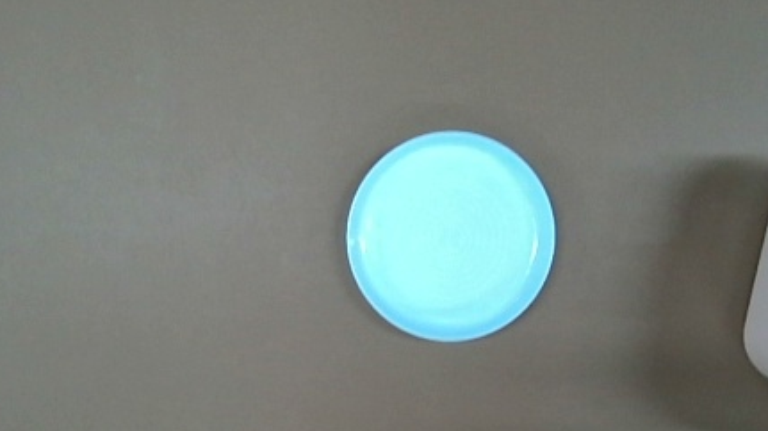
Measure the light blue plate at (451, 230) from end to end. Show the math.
True size ≈ 18.7 cm
Edge pixels: (451, 132), (451, 341)
Apparent size = 341 - 132 = 209 px
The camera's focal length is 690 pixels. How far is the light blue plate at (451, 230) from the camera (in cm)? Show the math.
Depth = focal length · true size / apparent size = 690 · 18.7 / 209 = 61.7 cm
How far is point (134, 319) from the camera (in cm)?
64.1
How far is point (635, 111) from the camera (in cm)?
62.7
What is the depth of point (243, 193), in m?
0.632
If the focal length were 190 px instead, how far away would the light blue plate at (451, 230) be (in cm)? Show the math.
Depth = focal length · true size / apparent size = 190 · 18.7 / 209 = 17.0 cm
